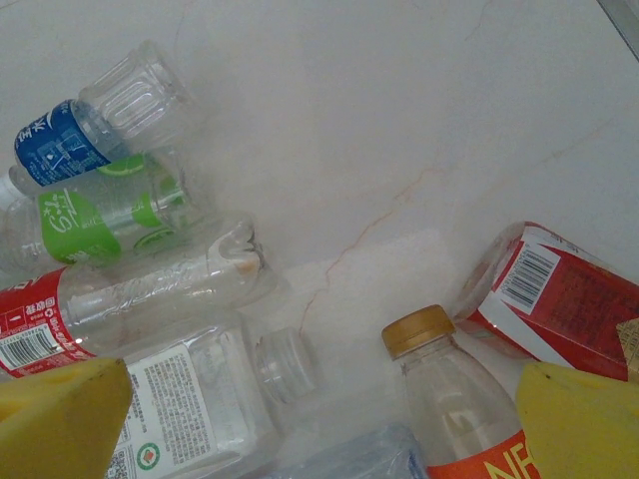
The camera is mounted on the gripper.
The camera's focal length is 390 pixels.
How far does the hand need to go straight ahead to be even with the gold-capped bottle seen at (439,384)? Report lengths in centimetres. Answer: 8.5 centimetres
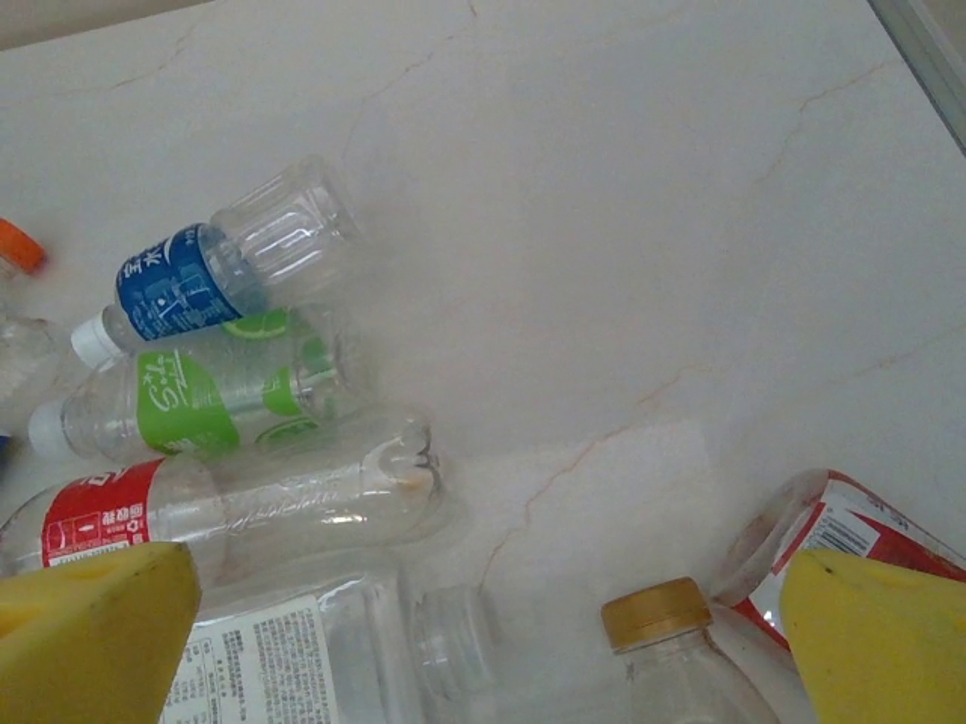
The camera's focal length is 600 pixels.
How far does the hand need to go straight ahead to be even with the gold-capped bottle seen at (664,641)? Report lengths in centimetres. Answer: 8.1 centimetres
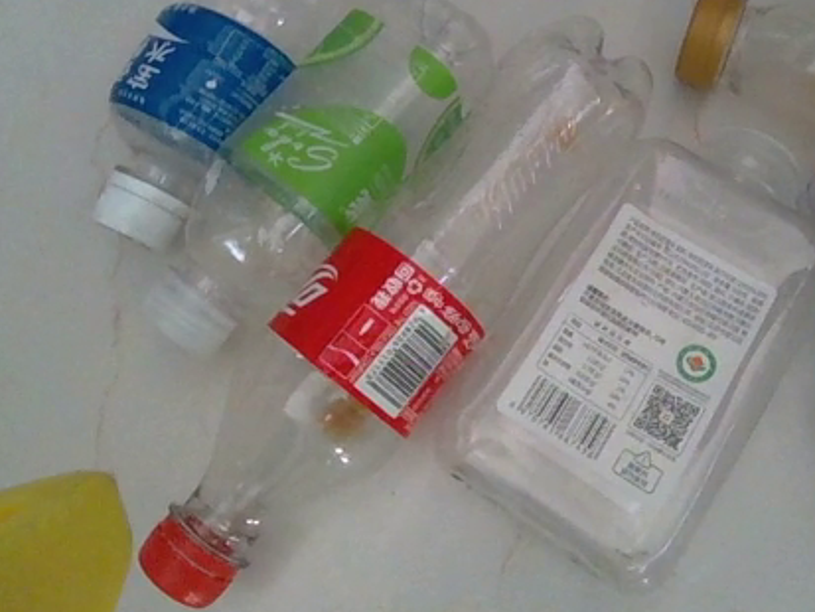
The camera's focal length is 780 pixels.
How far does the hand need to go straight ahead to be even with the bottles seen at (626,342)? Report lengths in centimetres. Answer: 14.4 centimetres
